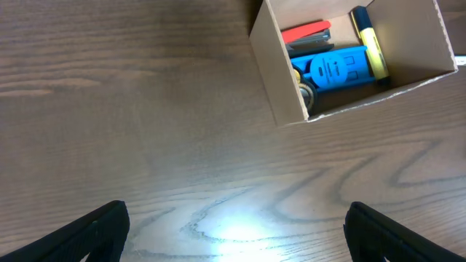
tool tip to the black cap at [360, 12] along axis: 12.2 inches
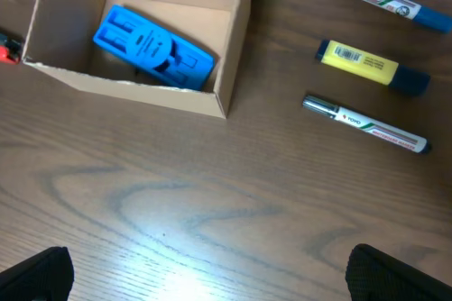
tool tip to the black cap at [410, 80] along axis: 9.4 inches
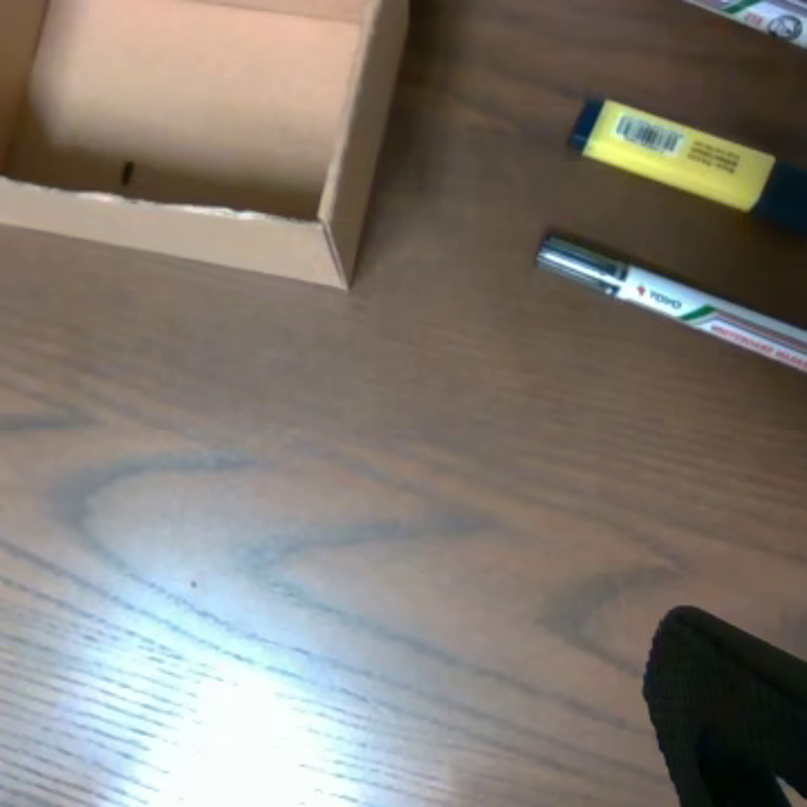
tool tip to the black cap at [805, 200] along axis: 9.4 inches
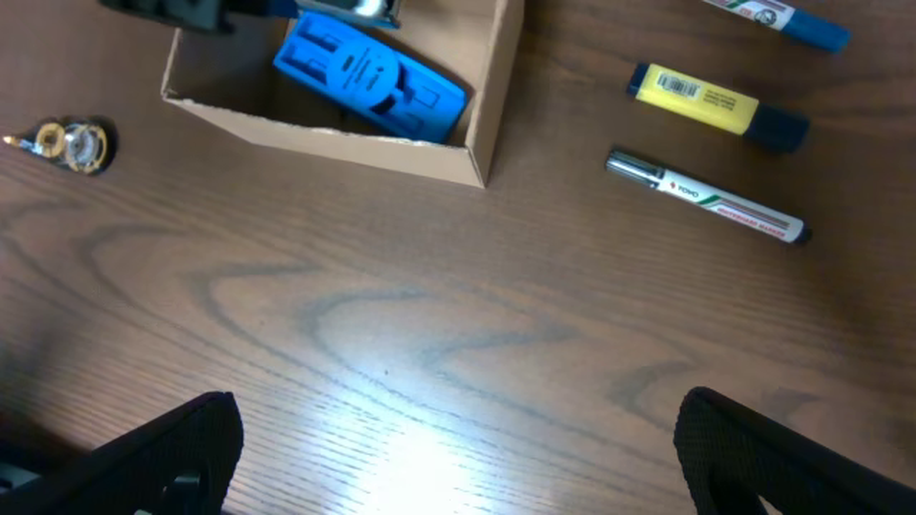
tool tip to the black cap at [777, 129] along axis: 9.4 inches
